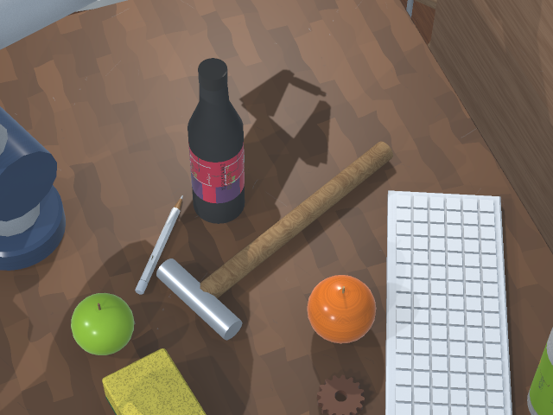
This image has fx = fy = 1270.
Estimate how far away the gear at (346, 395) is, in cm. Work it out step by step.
True size ≈ 4.8 cm
Opposite edges: (317, 395), (363, 395)
Size in pixels = 363 - 317 = 46 px
Depth = focal length · true size / size in pixels = 1270 · 4.8 / 46 = 132.5 cm
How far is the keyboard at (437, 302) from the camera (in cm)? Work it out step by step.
True size ≈ 13.0 cm
Opposite edges: (386, 302), (505, 302)
Size in pixels = 505 - 386 = 119 px
Depth = focal length · true size / size in pixels = 1270 · 13.0 / 119 = 138.7 cm
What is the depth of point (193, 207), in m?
1.464
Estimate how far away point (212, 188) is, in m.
1.400
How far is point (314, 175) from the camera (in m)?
1.496
